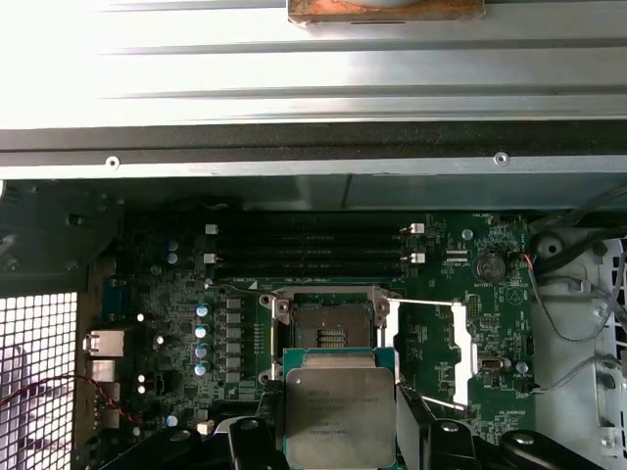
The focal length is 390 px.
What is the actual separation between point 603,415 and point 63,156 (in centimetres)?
37.3

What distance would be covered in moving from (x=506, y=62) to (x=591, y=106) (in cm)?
7.5

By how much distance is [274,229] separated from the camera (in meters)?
0.285

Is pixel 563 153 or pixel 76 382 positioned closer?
pixel 563 153

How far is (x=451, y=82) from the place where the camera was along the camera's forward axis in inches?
12.23

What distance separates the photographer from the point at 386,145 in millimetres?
135

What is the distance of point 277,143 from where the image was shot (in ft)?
0.445

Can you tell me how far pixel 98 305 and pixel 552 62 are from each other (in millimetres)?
392

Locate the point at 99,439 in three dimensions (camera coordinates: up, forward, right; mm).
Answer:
(-136, 263, -146)

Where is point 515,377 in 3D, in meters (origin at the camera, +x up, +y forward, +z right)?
(-0.097, 0.272, 0.144)

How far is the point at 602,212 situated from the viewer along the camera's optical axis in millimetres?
290

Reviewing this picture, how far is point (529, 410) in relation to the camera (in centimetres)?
27.0

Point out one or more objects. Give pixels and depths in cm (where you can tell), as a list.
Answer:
- motherboard (177, 295): 28.4 cm
- cpu cover (459, 347)

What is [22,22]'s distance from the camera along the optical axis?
331 millimetres

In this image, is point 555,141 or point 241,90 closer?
point 555,141

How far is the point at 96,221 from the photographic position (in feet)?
0.734

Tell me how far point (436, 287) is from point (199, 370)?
178 mm

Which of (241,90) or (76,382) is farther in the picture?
(241,90)
